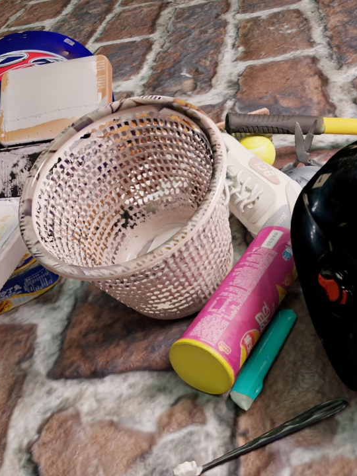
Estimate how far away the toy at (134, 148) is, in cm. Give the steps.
Edges: (72, 144), (212, 150)
Actual span across the view ≈ 22.6 cm
Span in the image = sqrt((212 - 72)^2 + (150 - 144)^2) = 140 px
Focal length ≈ 610 px
Depth = focal length * actual span / span in the image = 610 * 22.6 / 140 = 98.5 cm
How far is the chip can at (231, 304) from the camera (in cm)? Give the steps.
Edges: (284, 227), (191, 386)
Actual span across the view ≈ 20.2 cm
Span in the image = sqrt((284 - 191)^2 + (386 - 227)^2) = 184 px
Depth = focal length * actual span / span in the image = 610 * 20.2 / 184 = 67.0 cm
